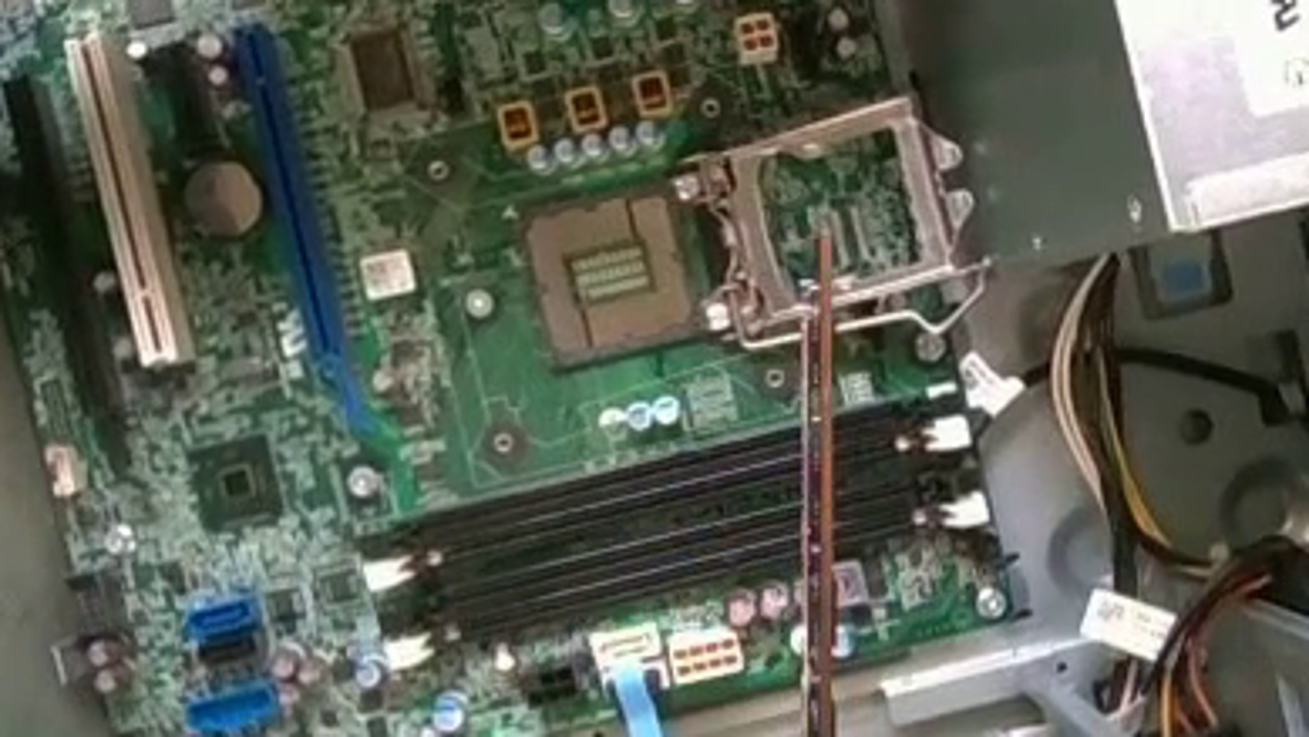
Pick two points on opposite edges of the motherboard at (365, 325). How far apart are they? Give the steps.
Physical size ≈ 24.9 cm
Edges: (32, 390), (966, 208)
Apparent size = √((966 - 32)² + (390 - 208)²) = 952 px
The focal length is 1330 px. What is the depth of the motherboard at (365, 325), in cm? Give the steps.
Depth = focal length · physical size / apparent size = 1330 · 24.9 / 952 = 34.8 cm
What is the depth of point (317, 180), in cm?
35.3
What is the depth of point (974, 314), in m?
0.370
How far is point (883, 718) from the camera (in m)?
0.377
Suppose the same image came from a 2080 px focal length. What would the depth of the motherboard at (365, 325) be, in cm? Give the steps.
Depth = focal length · physical size / apparent size = 2080 · 24.9 / 952 = 54.4 cm
